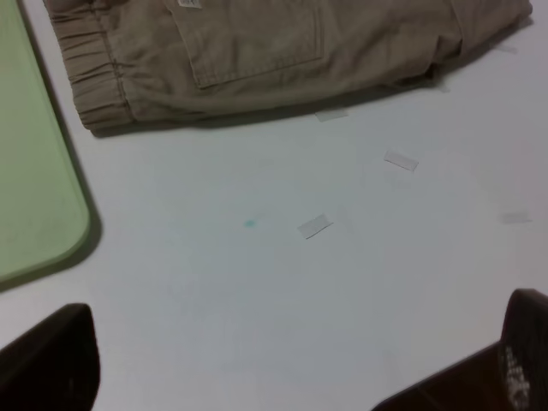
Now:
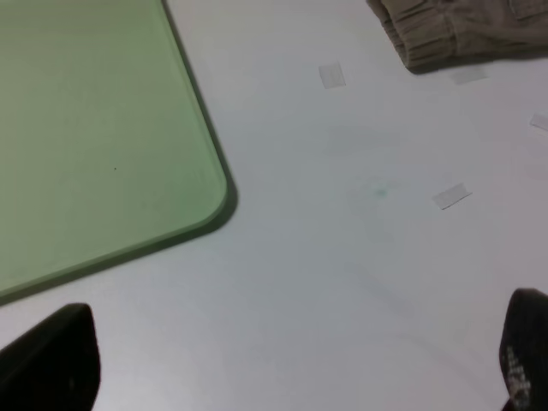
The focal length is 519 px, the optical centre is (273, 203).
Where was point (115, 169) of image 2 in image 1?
out of view
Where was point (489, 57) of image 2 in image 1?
[349, 97]
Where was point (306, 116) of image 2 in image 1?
[178, 147]
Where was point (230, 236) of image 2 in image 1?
[92, 271]
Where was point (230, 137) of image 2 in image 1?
[96, 166]
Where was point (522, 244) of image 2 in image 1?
[376, 270]
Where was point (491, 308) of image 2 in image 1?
[348, 333]
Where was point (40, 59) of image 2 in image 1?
out of view
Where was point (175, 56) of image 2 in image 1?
[38, 81]
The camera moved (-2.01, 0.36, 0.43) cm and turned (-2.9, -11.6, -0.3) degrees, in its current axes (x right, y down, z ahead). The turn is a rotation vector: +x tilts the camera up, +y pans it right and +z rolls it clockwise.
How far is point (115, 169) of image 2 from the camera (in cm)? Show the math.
Same point in image 1: out of view, so can't triangulate
Depth ≈ 44.8 cm
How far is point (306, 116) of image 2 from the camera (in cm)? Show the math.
Same point in image 1: (178, 147)
Lens distortion: small
Without the rotation = (178, 147) rotated by (2.9, 11.6, 0.3) degrees = (284, 121)
Parallax in x = 284 - 306 = -22 px
Pixels from centre = 284 - 273 = 11 px
Depth = (focal length * move right - pixels from centre * move ahead) / parallax = (519 * (-2.01) - 11 * 0.43) / (-22) = (-1043.19 - 4.73) / (-22) = -1047.92 / (-22) = 47.6 cm
